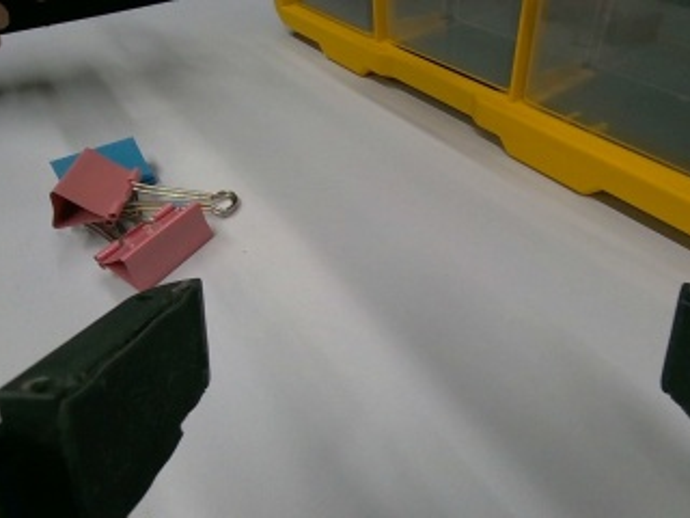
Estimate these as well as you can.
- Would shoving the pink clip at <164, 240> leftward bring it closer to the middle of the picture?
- No.
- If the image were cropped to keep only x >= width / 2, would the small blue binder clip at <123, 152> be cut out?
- Yes.
